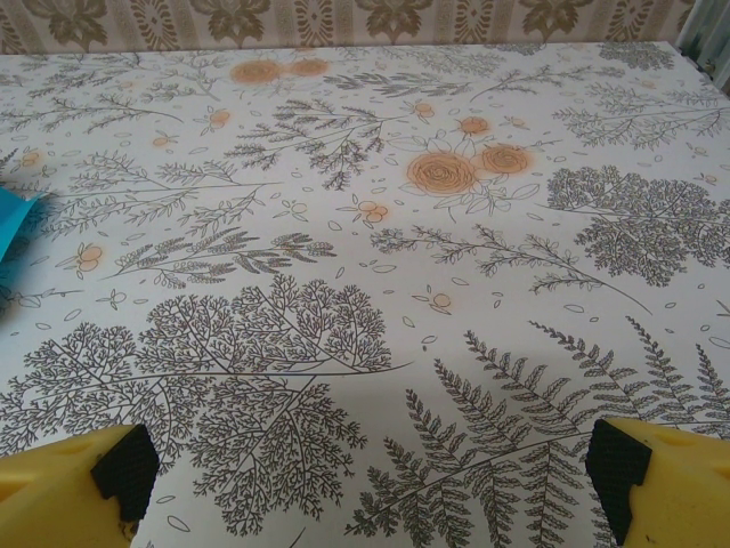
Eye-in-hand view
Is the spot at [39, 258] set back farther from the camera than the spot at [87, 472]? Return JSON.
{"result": true}
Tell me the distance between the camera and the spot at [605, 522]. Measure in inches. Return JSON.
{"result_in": 5.7}
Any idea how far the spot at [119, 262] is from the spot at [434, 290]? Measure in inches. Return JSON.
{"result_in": 6.1}
